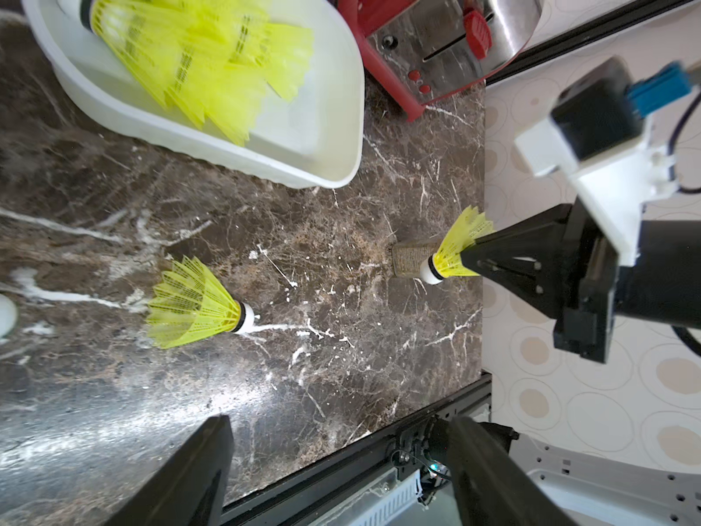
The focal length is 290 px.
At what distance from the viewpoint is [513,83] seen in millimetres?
774

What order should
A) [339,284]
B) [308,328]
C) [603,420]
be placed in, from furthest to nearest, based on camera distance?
[603,420], [339,284], [308,328]

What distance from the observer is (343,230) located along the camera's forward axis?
382mm

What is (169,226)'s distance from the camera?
234mm

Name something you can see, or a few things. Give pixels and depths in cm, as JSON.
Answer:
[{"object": "shuttlecock", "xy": [454, 254], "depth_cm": 27.3}]

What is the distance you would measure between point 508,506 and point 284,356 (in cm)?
27.5

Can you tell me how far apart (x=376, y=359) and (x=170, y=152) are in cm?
34.3

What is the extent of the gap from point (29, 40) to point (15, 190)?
9.0 centimetres

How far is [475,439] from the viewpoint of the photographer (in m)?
0.082

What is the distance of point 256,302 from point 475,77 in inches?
14.90

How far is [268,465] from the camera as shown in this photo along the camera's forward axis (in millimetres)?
299

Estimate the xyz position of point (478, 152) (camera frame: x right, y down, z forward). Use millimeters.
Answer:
(305, -249, 720)

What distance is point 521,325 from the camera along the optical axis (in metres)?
0.727

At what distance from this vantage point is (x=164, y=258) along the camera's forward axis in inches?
9.08

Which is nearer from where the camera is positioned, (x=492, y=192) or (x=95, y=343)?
(x=95, y=343)

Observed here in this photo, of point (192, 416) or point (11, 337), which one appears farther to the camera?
point (192, 416)

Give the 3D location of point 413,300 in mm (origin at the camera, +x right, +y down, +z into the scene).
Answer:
(105, 60, 503)

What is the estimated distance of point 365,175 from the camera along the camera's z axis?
0.413 meters
